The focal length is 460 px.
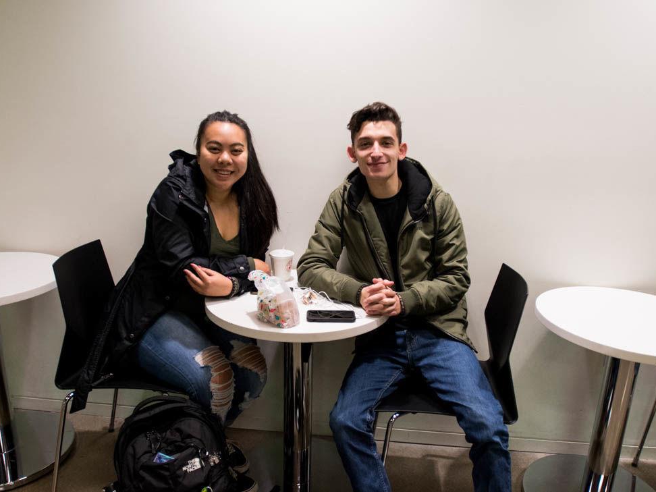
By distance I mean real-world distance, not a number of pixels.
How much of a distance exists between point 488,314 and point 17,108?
2.17 m

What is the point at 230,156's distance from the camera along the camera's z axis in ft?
5.63

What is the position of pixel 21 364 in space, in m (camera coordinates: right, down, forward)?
(-1.52, 0.59, 2.36)

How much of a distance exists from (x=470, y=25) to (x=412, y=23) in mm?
222

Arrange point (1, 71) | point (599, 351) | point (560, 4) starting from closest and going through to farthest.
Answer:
point (599, 351), point (560, 4), point (1, 71)

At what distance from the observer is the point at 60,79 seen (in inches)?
78.1

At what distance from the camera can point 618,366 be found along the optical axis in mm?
1622

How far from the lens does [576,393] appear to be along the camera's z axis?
81.4 inches

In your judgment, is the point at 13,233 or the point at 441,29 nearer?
the point at 441,29

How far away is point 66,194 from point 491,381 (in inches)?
77.4

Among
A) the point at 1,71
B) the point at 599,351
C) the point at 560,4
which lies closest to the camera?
the point at 599,351

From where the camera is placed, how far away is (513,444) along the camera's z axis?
2.15 meters

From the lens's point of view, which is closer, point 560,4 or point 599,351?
point 599,351

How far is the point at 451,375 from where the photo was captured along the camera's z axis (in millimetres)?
1590

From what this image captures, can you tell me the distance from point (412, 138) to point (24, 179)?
1.72m

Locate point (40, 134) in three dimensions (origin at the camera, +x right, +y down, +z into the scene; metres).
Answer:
(-1.25, -0.48, 2.05)

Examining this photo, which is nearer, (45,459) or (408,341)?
(408,341)

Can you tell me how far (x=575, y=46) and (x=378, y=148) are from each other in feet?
2.80

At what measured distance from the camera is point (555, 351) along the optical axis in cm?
204

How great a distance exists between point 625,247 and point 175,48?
201cm

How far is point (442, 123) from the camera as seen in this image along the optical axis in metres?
1.84

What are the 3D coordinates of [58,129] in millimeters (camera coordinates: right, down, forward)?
(-1160, -503, 2037)

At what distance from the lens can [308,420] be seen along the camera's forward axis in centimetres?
171
